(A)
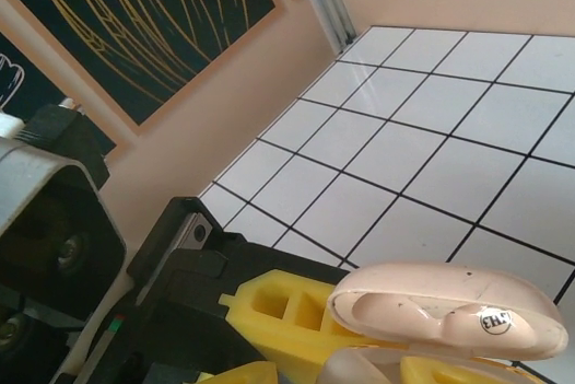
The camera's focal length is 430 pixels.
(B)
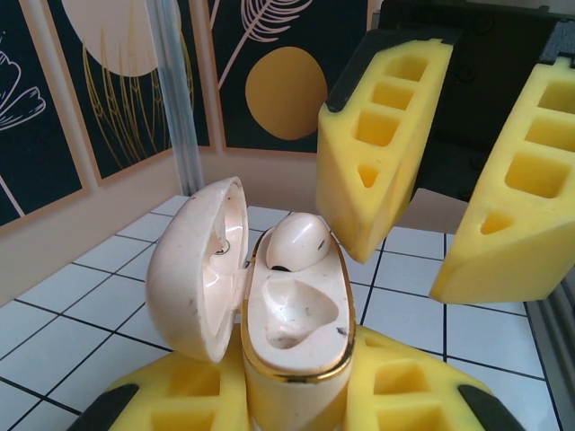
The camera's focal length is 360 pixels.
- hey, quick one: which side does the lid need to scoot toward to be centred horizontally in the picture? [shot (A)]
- Left
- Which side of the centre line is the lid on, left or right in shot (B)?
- Left
